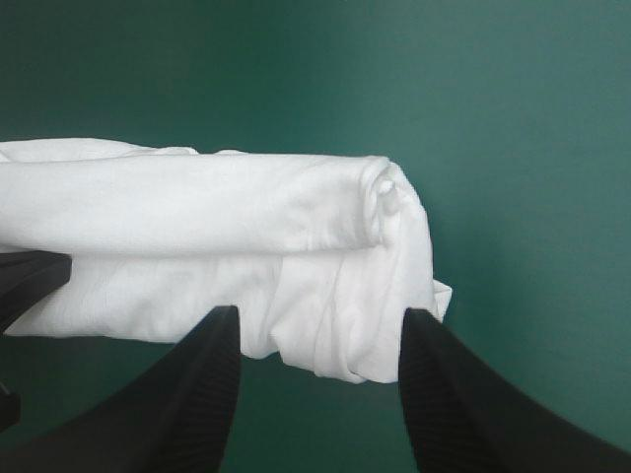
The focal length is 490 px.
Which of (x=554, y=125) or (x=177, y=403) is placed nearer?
(x=177, y=403)

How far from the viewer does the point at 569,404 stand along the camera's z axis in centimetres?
25.0

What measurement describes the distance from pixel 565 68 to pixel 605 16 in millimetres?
32

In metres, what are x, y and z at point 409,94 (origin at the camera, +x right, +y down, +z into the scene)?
(0.054, -0.068, 0.278)

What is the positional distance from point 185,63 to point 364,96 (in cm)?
12.2

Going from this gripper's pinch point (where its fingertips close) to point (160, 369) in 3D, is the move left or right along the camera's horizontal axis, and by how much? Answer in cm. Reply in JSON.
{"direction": "left", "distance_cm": 2.9}

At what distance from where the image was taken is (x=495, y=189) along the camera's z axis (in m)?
0.263

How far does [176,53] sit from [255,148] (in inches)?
3.38

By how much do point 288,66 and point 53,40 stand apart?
0.180 m

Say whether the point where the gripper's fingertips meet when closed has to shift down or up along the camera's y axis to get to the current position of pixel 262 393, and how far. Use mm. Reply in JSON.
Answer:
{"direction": "down", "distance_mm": 77}

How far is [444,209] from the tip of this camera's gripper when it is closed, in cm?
16.8

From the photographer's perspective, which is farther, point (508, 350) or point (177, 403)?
point (508, 350)

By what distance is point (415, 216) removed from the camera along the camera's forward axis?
0.246 meters

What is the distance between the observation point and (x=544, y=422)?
73 millimetres

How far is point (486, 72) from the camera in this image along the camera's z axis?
0.267m

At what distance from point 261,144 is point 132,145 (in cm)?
8.8

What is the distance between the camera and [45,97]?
0.351 meters

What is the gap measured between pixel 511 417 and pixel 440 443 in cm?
2.0

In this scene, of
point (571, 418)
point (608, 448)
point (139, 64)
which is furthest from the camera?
point (139, 64)

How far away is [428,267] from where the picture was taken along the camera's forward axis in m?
0.248

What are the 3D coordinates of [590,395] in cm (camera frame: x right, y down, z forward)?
(13.9, 9.2, 24.7)

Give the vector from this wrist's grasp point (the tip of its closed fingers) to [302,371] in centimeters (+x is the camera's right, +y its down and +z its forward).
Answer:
(-0.9, 6.2, 16.7)

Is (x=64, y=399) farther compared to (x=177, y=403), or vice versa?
(x=64, y=399)

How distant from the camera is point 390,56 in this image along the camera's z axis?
28.2 cm

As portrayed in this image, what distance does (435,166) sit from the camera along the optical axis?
0.273 m

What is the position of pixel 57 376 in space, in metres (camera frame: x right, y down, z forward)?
(-0.178, 0.113, 0.341)

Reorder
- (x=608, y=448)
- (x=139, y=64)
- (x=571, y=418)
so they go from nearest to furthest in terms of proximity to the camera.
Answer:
(x=608, y=448)
(x=571, y=418)
(x=139, y=64)
